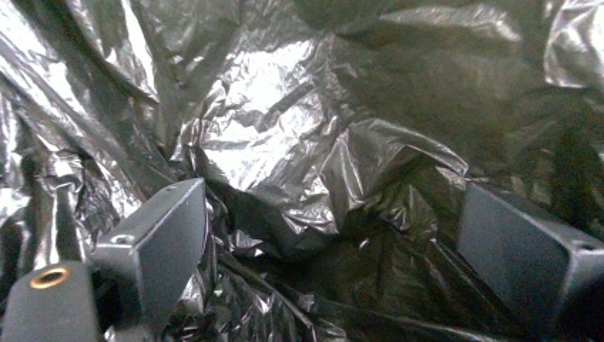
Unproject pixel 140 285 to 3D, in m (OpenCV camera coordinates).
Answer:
(-0.033, 0.023, 0.062)

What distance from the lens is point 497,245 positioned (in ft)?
0.261

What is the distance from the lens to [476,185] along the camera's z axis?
87 millimetres

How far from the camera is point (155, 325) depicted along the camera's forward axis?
68 millimetres

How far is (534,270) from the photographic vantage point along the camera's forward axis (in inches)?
2.69

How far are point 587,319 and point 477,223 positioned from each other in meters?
0.030

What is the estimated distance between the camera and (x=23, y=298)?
0.168 feet

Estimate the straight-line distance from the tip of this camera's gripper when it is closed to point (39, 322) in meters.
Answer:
0.083

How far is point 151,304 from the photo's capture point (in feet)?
0.217

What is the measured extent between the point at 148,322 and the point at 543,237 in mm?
86

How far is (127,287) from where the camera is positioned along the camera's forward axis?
0.062m

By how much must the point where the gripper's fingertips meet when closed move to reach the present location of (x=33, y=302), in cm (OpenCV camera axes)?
(-5.3, 1.5, -6.2)

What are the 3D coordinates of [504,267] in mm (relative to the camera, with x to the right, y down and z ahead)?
(51, 24, 77)

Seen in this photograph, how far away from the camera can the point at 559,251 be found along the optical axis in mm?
63

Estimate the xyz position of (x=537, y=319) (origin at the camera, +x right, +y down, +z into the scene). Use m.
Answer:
(0.052, 0.033, 0.068)

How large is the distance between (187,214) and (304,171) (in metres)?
0.054

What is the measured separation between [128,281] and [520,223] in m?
0.087

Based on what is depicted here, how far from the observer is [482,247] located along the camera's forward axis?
8.6 centimetres
